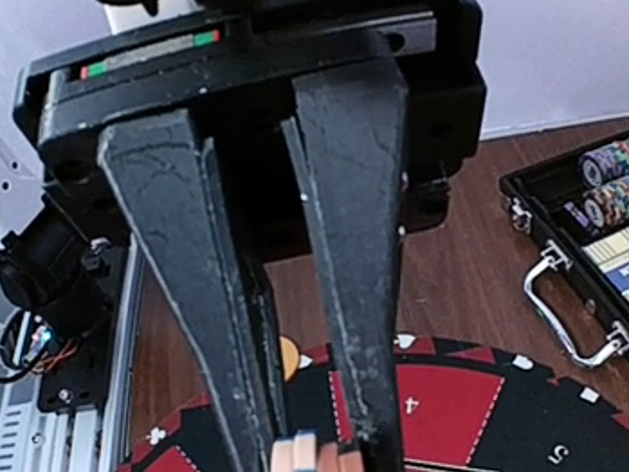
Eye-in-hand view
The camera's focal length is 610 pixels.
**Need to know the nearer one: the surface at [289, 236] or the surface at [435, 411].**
the surface at [289, 236]

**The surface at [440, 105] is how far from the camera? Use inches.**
around 5.2 inches

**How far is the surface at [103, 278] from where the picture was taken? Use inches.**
around 23.6 inches

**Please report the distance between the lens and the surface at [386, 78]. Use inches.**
around 4.2 inches

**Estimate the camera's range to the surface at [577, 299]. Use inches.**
around 18.5 inches

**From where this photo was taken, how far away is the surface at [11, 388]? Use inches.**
around 20.6 inches

